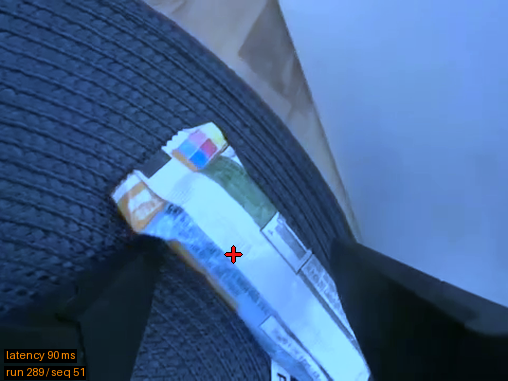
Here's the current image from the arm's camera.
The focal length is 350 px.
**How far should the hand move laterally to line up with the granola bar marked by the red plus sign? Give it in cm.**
0.4 centimetres left

